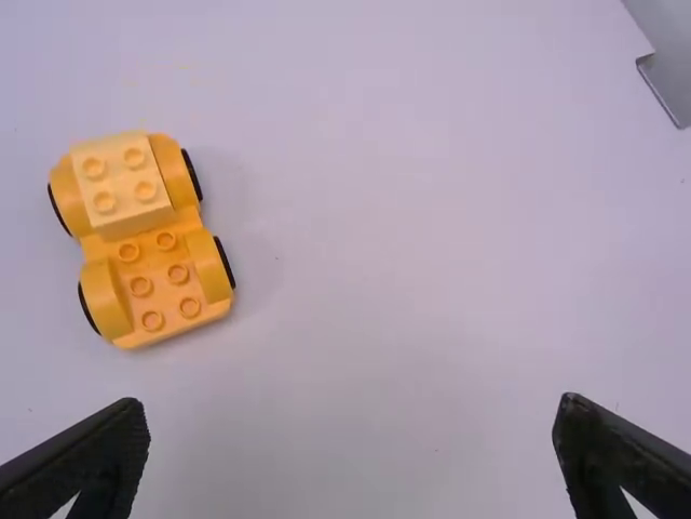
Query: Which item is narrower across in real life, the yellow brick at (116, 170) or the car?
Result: The yellow brick
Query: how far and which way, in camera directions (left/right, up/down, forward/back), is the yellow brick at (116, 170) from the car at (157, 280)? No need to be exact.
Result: Left 13 millimeters; up 46 millimeters; back 9 millimeters
